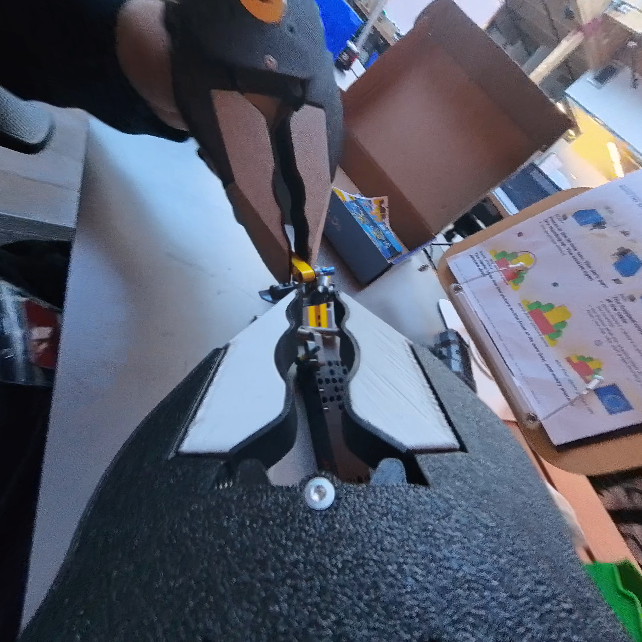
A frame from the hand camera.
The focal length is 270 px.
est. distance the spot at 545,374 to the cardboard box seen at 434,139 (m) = 0.451
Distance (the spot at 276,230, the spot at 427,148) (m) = 0.514
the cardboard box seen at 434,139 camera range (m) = 0.511
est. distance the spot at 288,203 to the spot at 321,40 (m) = 0.085
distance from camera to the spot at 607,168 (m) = 4.329
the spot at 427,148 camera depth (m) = 0.515
